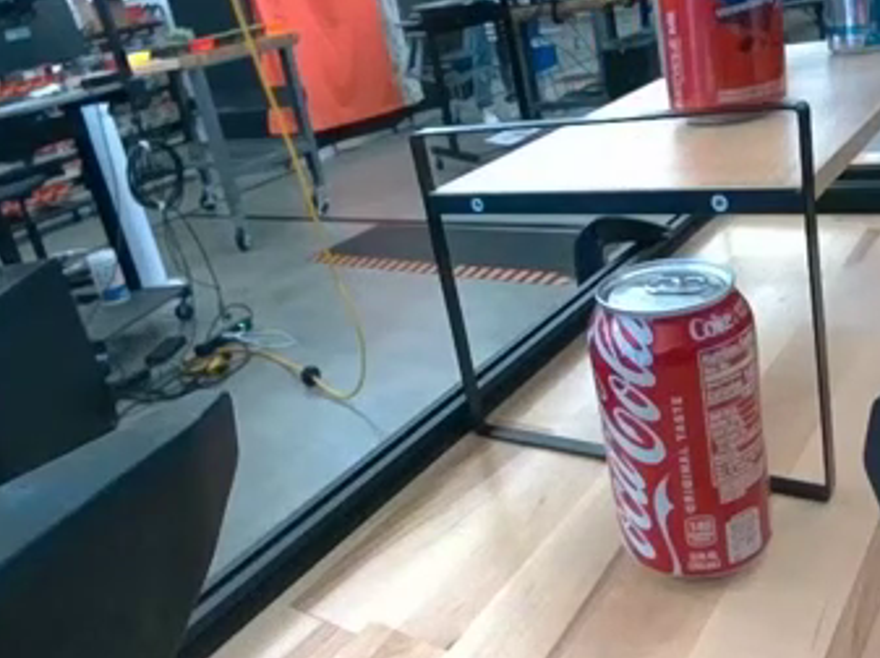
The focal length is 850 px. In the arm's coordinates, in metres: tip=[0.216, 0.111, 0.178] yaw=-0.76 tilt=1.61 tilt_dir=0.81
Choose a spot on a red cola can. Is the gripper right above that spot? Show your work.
Red cola can: pixel (682, 419)
Going straight down, the gripper lands: below the picture
Gap right in the picture ≈ 0.046 m
Gap up in the picture ≈ 0.187 m
Picture right, in the arm's axes = (cos(yaw), sin(yaw)) = (cos(-0.76), sin(-0.76)) = (0.725, -0.689)
Picture up, in the arm's axes = (-sin(yaw), cos(yaw)) = (0.689, 0.725)
Move = gap right × picture right + gap up × picture up = 0.046 × (0.725, -0.689) + 0.187 × (0.689, 0.725) = (0.162, 0.104) m
Target = tip + move = (0.216, 0.111) + (0.162, 0.104) = (0.378, 0.215) m
Distance to move = √(0.162² + 0.104²) = 0.193 m
Lined up (within 0.02 m)? 0.193 ≥ 0.02, so no
